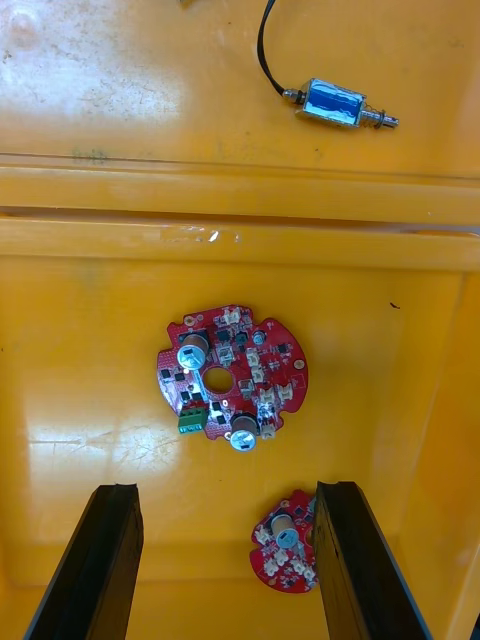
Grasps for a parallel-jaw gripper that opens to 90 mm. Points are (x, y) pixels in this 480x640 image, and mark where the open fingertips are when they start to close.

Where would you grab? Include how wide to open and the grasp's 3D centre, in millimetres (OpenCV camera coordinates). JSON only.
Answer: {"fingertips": [[326, 149], [352, 70]], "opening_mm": 38, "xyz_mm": [55, -102, 199]}

